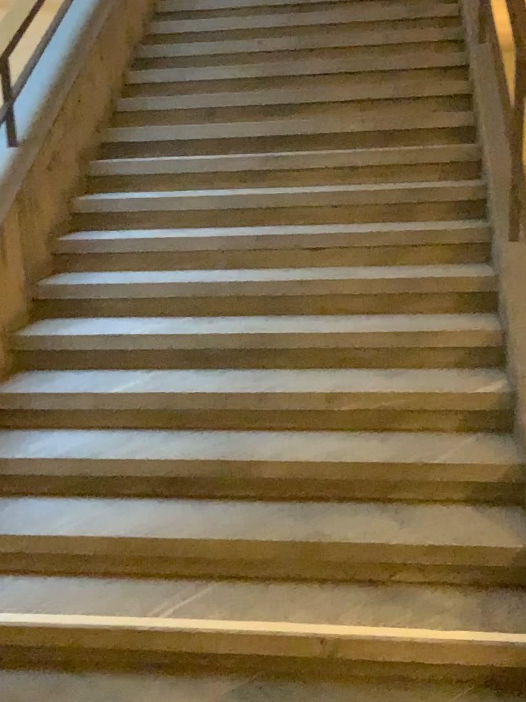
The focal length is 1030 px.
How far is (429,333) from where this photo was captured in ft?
13.1

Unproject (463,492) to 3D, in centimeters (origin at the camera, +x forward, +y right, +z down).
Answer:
(340, 66, 47)

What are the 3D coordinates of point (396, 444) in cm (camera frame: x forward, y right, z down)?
(355, 46, 32)

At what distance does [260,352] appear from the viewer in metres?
4.01

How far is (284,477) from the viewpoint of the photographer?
137 inches

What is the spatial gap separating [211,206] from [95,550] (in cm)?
203

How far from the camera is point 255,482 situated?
3468 mm

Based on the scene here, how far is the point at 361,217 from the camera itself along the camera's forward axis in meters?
4.59

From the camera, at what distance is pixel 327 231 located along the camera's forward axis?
14.9 feet

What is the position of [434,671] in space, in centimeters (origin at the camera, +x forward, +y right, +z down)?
(286, 48, 89)

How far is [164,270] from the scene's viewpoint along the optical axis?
14.6 ft

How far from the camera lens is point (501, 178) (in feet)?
13.7

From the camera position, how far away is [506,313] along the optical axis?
12.8 feet
